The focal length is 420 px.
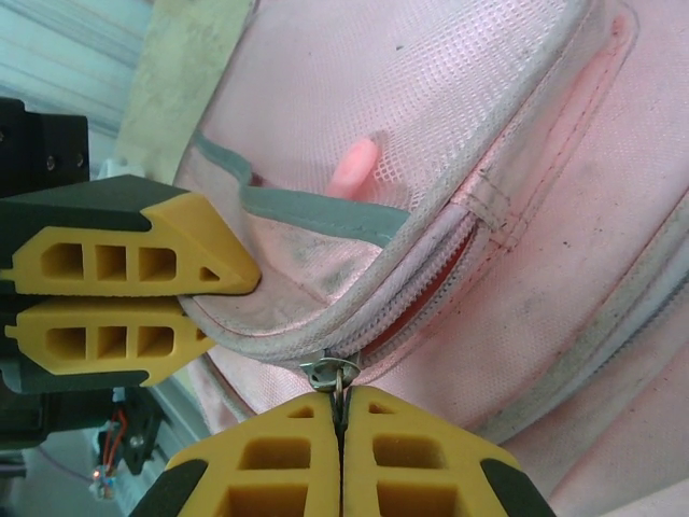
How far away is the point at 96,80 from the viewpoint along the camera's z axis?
64.5 cm

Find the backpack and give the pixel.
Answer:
[560, 280]

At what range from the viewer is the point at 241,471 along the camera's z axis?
0.060 meters

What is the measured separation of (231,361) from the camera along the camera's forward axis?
0.122 metres

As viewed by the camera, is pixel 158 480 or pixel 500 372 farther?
pixel 500 372

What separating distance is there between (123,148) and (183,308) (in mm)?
601

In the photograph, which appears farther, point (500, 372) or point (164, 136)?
point (164, 136)

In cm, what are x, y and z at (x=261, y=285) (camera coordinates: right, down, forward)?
(-2.5, 0.8, 12.2)

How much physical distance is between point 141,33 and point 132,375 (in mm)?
729

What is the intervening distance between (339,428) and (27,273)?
0.078 metres

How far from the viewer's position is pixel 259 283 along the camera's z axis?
4.83 inches

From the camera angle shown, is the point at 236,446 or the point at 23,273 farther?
the point at 23,273

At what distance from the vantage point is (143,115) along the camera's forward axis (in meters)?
0.571

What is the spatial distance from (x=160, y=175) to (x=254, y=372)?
17.57 inches

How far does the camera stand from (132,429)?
0.423 m

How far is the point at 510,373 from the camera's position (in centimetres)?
11.7

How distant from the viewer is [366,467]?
0.061 m

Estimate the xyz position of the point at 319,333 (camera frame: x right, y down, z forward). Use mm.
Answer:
(-6, 16, 89)
